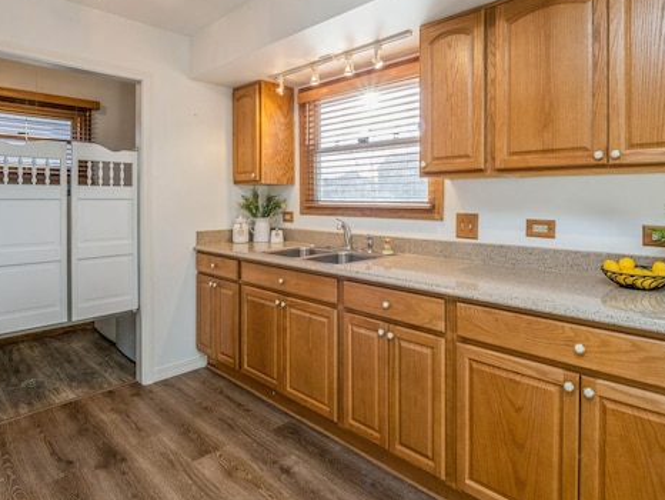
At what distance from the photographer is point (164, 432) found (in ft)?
8.31

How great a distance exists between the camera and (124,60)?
2.95m

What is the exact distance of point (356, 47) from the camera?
7.91 feet

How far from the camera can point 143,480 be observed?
212cm

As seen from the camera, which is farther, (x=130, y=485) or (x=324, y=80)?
(x=324, y=80)

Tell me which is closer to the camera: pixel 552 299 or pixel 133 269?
pixel 552 299

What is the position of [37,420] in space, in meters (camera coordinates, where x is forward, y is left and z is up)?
(2.76, 1.71, -0.99)

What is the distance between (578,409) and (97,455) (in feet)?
7.51

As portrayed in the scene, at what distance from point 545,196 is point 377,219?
1138 millimetres

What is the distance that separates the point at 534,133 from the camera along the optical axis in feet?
5.46

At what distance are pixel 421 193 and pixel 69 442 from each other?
94.2 inches

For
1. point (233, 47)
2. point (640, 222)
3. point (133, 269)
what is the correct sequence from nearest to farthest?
point (640, 222) → point (233, 47) → point (133, 269)

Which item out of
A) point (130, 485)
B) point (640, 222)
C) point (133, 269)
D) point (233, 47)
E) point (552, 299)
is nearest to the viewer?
point (552, 299)

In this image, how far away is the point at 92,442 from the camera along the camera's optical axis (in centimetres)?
249

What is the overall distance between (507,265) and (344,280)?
0.83 meters

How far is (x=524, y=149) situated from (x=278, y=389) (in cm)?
190

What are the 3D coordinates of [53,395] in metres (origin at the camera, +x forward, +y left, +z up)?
(3.12, 1.84, -0.96)

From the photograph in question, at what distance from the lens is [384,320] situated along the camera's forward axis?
76.6 inches

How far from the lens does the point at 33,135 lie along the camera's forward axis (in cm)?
413

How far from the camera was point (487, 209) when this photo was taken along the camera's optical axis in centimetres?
220

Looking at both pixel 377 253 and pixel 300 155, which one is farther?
pixel 300 155

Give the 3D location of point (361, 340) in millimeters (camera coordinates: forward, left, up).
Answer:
(2060, -150, -431)

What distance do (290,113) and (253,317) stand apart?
162 cm
